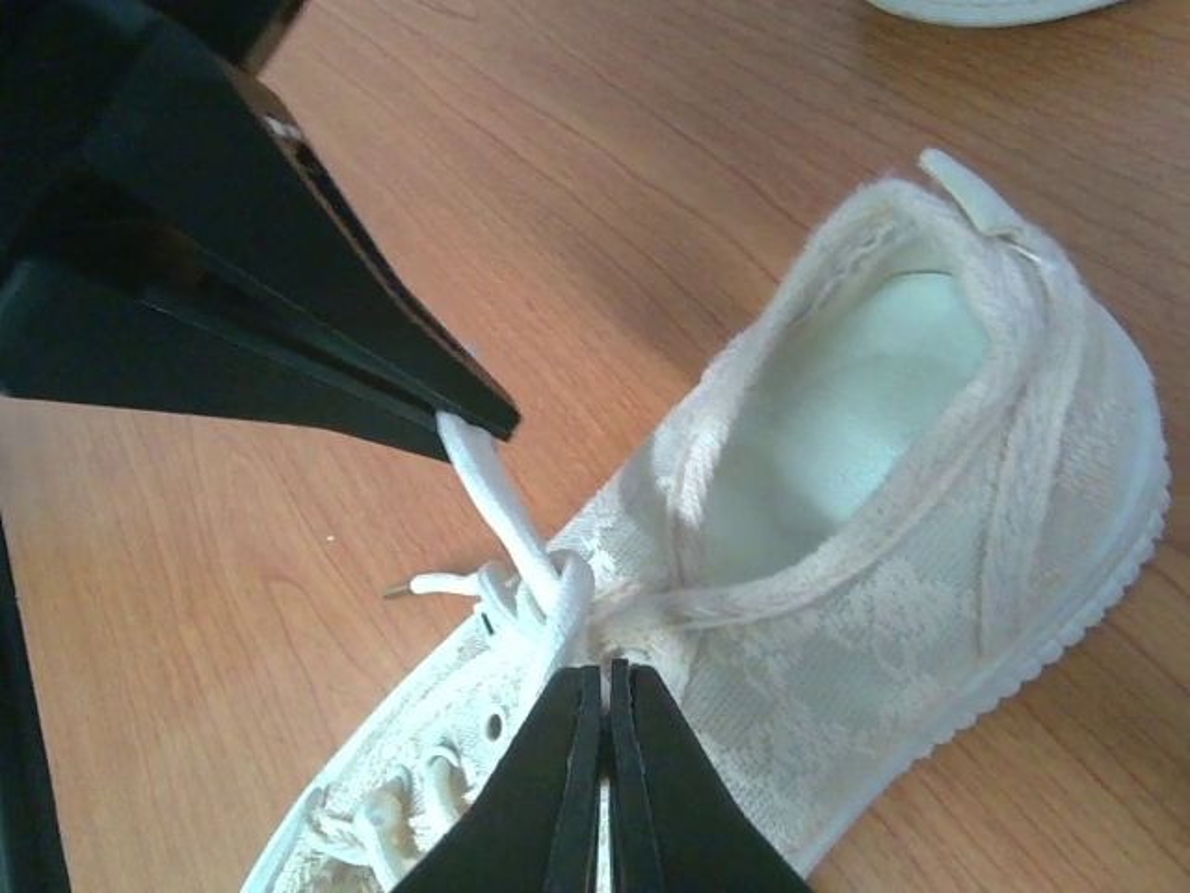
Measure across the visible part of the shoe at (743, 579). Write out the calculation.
Actual size ≈ 19.6 cm
Opposite edges: (273, 837), (1142, 361)
Size in pixels = √((1142 − 273)² + (837 − 361)²) = 991 px
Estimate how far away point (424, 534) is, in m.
0.23
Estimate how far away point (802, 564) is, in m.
0.11
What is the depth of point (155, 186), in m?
0.09
